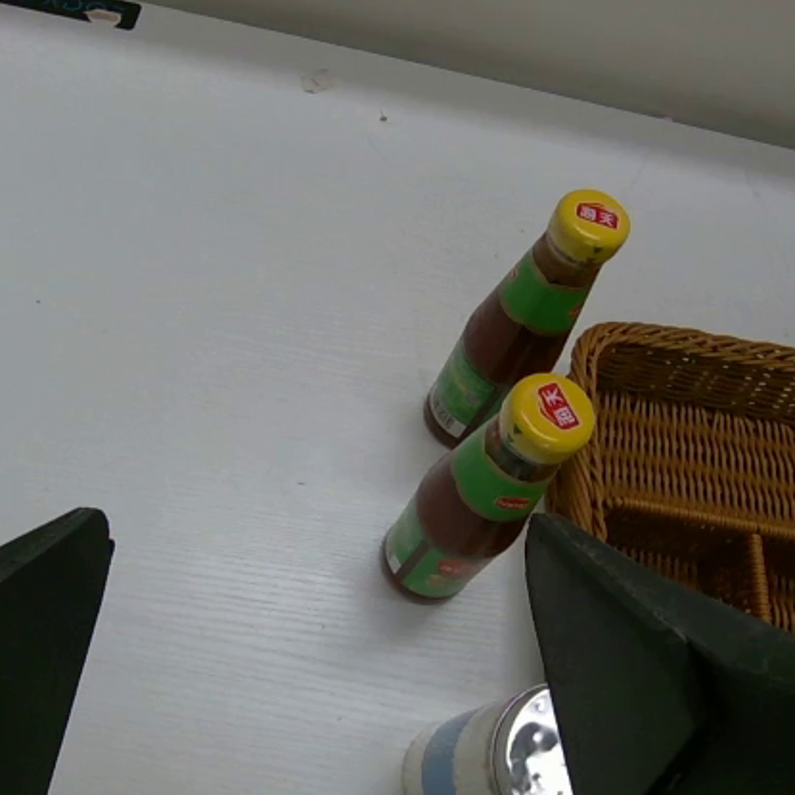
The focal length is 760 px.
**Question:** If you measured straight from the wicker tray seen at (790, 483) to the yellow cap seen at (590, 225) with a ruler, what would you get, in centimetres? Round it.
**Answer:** 29 cm

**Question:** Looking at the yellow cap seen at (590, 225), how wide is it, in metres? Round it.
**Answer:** 0.03 m

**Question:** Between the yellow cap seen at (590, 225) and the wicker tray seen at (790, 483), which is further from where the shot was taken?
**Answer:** the wicker tray

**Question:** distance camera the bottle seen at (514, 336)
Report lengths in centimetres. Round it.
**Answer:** 38 cm

